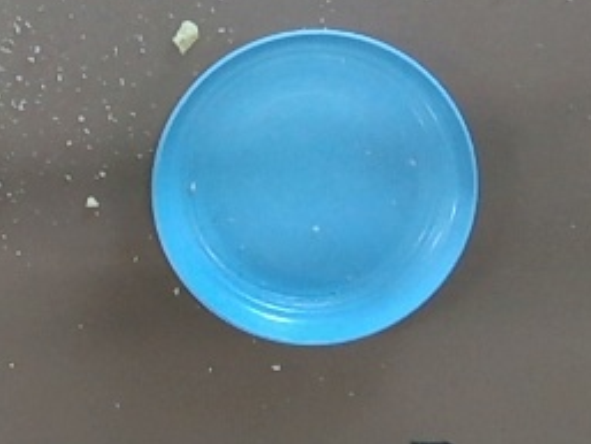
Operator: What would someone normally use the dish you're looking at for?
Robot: It is normally used for holding or serving food.
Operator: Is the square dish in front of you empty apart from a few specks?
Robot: Yes, but it's round, not square.
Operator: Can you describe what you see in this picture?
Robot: A round blue plate with a raised rim sits on a brownish-grey surface, with pale crumbs scattered around it, mostly on the left.
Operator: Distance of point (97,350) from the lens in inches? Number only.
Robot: 23.3
